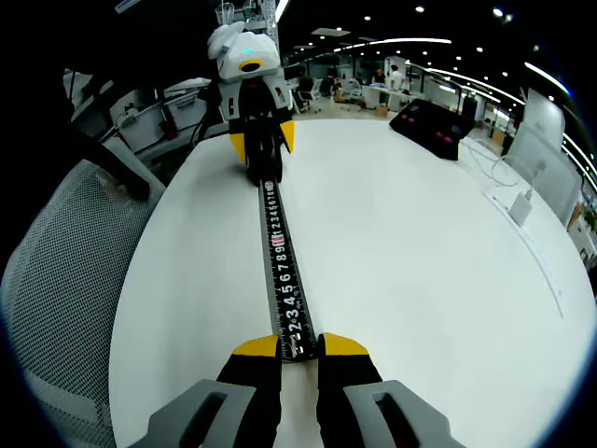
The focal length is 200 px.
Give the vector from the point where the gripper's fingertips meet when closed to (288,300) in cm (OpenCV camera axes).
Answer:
(-1.3, -1.7, 1.3)

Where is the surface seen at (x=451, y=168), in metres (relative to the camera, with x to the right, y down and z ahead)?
(0.299, -0.138, 0.293)

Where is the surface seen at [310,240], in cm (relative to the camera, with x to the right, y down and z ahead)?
(0.8, 0.3, 18.5)

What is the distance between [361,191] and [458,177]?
0.227 meters

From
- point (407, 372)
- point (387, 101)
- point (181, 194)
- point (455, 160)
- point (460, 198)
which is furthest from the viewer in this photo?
point (387, 101)

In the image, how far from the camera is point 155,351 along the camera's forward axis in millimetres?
111

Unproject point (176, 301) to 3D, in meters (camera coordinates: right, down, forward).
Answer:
(-0.111, 0.057, 0.145)

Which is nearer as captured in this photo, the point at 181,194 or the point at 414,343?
the point at 414,343

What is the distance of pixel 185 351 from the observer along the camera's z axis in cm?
11.6

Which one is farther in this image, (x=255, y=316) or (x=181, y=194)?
(x=181, y=194)

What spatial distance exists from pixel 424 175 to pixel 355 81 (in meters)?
4.860

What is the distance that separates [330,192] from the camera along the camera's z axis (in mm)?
234

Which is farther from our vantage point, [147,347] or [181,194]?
[181,194]

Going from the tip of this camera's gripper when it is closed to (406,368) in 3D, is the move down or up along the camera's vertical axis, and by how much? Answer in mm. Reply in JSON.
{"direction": "down", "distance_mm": 30}

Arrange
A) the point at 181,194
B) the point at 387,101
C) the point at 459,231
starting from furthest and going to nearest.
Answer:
the point at 387,101 > the point at 181,194 > the point at 459,231

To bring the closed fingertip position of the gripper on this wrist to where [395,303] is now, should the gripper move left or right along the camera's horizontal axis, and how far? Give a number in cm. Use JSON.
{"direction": "right", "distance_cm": 7.0}

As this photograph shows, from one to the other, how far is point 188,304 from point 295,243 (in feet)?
0.370

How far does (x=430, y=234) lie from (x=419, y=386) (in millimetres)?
153

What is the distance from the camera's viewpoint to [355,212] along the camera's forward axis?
0.684 feet

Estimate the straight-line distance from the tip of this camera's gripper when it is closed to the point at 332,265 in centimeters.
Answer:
6.0

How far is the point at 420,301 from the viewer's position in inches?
5.31

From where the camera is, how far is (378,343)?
0.118 metres

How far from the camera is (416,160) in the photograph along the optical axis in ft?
1.008

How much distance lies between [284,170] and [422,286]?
235 mm

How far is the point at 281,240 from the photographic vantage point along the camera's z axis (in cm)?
18.2

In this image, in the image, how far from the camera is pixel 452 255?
0.531 feet

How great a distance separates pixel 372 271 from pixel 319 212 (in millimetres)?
87
